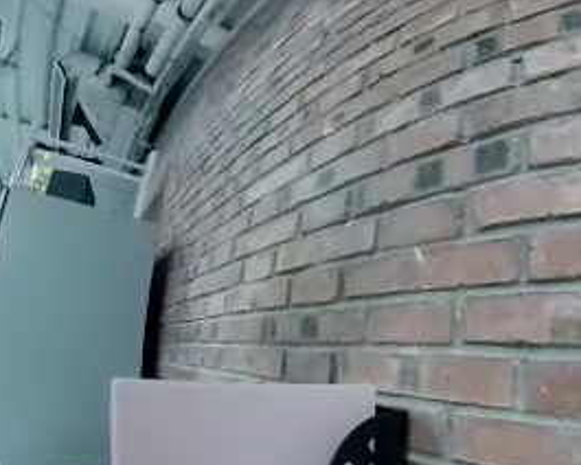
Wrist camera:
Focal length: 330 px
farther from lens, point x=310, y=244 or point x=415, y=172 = Point x=310, y=244
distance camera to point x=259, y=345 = 58.3 centimetres
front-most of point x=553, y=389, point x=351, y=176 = Point x=553, y=389
